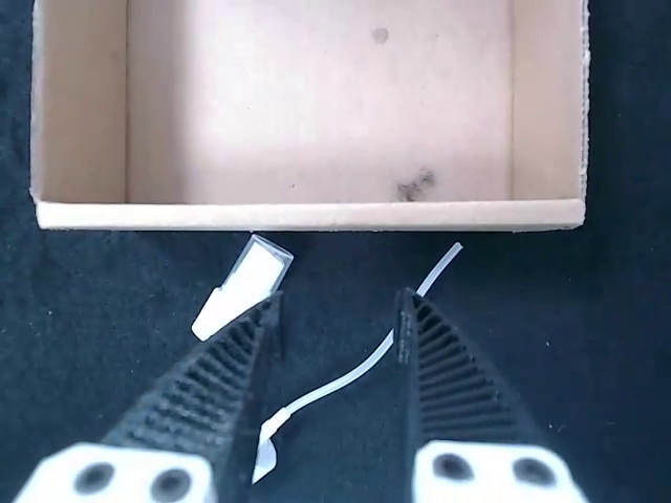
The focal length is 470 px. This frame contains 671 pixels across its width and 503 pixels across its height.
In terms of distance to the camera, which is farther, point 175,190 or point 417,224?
point 175,190

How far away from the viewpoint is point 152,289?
190 millimetres

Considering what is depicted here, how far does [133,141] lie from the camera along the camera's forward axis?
0.624ft

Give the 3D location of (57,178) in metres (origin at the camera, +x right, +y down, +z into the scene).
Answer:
(-0.082, -0.020, 0.144)

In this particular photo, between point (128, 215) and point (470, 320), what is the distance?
0.415ft

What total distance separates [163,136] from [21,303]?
89mm

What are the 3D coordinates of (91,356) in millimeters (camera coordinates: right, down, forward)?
(-96, 45, 193)

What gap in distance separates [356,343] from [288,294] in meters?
0.033

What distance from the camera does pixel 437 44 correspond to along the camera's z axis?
18.8cm

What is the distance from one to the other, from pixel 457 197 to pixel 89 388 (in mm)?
165

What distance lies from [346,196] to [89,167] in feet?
0.298

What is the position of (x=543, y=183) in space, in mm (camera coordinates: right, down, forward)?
(72, -21, 160)

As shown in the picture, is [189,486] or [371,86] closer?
[189,486]

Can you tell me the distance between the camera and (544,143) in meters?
0.161

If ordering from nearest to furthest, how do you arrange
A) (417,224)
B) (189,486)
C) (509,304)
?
(189,486), (417,224), (509,304)

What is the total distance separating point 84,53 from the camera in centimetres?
15.8

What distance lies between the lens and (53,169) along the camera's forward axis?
14.2 centimetres

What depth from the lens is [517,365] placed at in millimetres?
182

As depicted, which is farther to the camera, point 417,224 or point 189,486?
point 417,224

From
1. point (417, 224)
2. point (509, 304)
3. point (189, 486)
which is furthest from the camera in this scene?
point (509, 304)

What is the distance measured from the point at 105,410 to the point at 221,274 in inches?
2.87

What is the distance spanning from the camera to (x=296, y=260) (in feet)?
0.609

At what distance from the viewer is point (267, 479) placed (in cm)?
18.8
